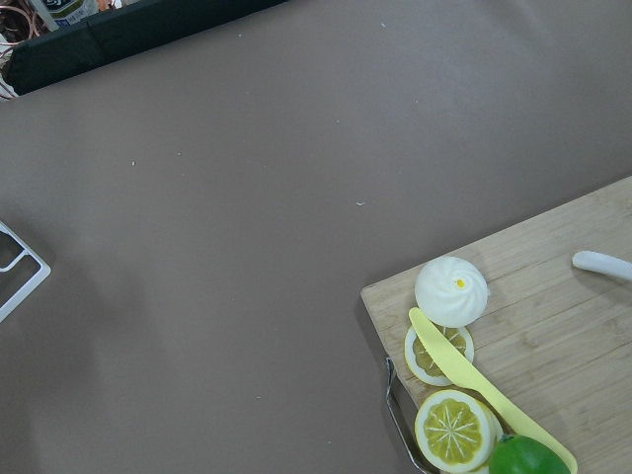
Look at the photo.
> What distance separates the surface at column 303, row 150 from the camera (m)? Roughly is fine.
Approximately 0.47 metres.
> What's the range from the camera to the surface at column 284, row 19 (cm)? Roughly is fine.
Somewhere near 52 centimetres.
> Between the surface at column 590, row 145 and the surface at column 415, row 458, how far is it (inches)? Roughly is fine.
Straight line: 14 inches.
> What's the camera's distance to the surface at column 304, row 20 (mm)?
About 522 millimetres.
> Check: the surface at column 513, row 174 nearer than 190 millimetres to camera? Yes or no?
No
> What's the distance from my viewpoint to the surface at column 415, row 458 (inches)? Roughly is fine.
Maybe 15 inches.
